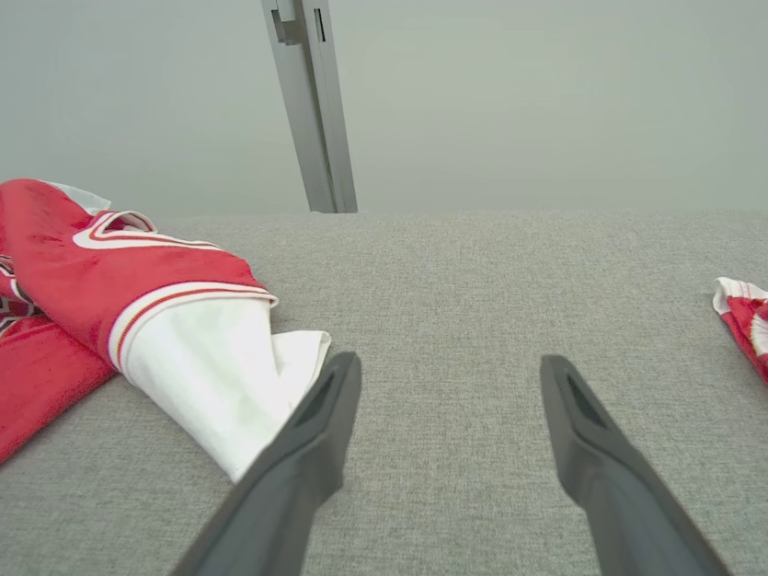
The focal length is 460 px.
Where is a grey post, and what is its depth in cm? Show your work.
Location: (311, 101)
Edge pixels: (287, 109), (340, 101)
Size in the image = √((340 - 287)² + (109 - 101)²) = 54 px
Real size ≈ 7.5 cm
Depth = focal length · real size / size in the image = 460 · 7.5 / 54 = 63.9 cm
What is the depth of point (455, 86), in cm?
59.0
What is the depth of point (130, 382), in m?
0.22
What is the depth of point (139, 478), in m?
0.18
